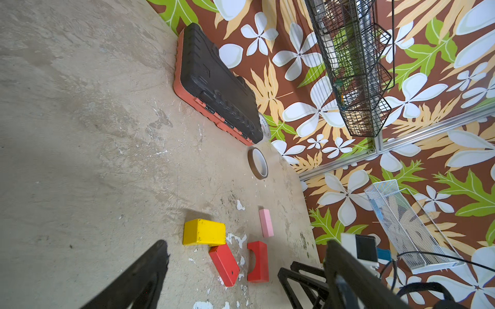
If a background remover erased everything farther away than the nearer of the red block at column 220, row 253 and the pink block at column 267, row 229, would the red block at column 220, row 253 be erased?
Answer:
No
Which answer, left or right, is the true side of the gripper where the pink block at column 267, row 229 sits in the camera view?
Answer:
Right
